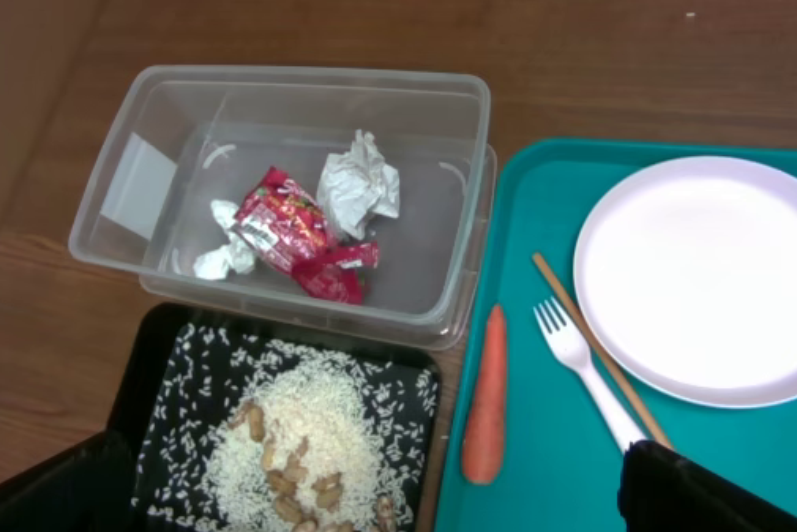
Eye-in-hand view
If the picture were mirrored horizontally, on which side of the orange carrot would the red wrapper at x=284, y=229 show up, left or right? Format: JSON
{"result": "right"}
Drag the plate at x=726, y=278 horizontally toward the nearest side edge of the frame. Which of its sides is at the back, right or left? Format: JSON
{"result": "left"}
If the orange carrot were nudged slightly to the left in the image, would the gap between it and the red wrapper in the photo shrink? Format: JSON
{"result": "yes"}
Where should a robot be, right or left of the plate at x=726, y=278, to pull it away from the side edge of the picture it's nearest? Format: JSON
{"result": "left"}
